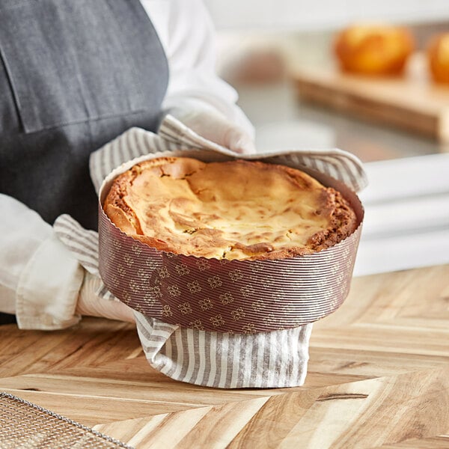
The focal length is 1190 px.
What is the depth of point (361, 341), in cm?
107.8
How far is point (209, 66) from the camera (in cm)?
140.0
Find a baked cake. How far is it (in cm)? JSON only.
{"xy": [227, 209], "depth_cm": 104.0}
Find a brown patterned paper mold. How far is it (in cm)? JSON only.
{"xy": [227, 280], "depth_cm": 91.0}
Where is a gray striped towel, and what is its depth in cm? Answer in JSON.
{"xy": [191, 342], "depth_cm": 97.0}
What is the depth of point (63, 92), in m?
1.156
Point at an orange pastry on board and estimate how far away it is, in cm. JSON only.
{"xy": [373, 49], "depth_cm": 168.4}
